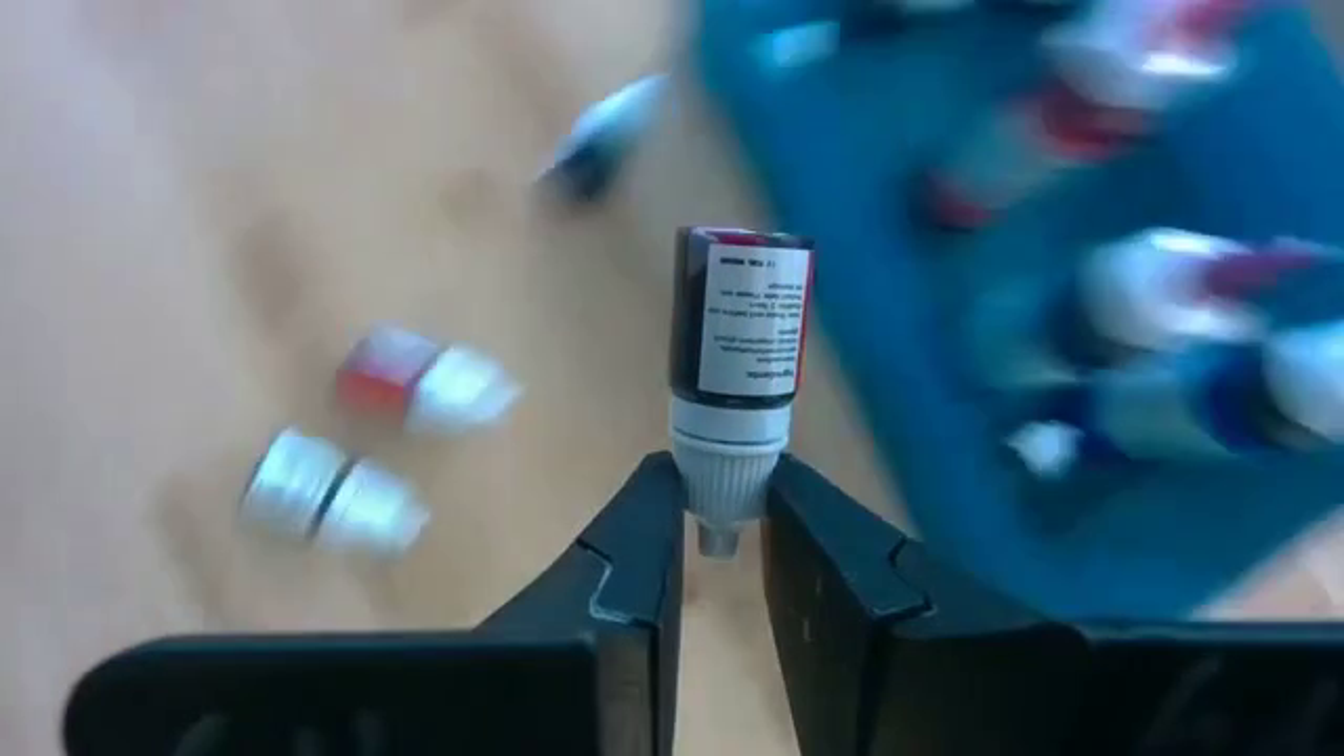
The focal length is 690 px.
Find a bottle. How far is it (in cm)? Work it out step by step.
Location: (744, 269)
Opposite edges: (670, 389), (792, 398)
Size in pixels = √((792 − 670)² + (398 − 389)²) = 122 px
True size ≈ 1.6 cm
Distance = focal length × true size ÷ size in pixels = 690 × 1.6 ÷ 122 = 9.0 cm
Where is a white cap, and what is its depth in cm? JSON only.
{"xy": [729, 442], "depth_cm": 9.0}
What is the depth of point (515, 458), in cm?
21.5
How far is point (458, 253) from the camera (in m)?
0.22
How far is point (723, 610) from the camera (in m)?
0.22
